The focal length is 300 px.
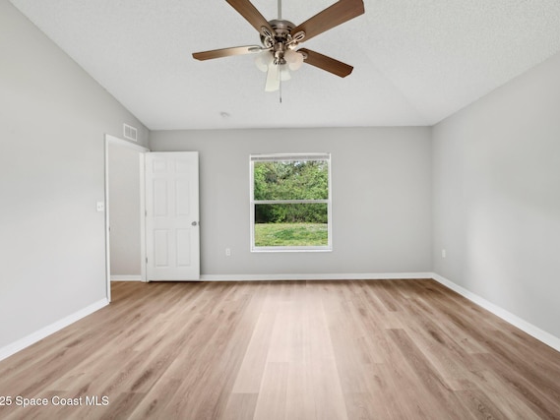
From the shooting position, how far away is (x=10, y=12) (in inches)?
102

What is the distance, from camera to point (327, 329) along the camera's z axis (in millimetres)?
2833

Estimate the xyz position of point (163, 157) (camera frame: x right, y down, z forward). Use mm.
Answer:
(-1787, -807, 4712)

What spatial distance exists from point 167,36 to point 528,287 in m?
4.15

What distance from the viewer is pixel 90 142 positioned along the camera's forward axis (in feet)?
11.5

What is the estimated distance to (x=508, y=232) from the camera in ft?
9.70

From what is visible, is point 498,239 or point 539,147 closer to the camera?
point 539,147

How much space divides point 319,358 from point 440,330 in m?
1.28

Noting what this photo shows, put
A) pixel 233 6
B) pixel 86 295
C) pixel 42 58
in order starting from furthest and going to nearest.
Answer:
1. pixel 86 295
2. pixel 42 58
3. pixel 233 6

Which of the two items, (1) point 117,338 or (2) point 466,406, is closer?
(2) point 466,406

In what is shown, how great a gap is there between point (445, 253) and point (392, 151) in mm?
1704

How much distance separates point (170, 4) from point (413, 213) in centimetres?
408

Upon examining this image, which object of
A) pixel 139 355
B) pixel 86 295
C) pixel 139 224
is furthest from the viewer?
pixel 139 224

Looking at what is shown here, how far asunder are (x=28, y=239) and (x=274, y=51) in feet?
8.67

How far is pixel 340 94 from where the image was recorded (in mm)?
3811

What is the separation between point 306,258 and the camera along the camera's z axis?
4710 mm

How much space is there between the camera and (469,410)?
65.5 inches

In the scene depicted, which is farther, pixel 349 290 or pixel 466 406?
pixel 349 290

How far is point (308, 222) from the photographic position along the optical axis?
4.85m

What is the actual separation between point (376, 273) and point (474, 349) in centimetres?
230

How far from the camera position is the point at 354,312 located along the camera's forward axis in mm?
3250

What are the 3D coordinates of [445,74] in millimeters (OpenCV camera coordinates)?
(1740, -1426, 3092)

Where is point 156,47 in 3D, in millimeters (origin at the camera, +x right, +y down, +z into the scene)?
(-1244, -1650, 3098)
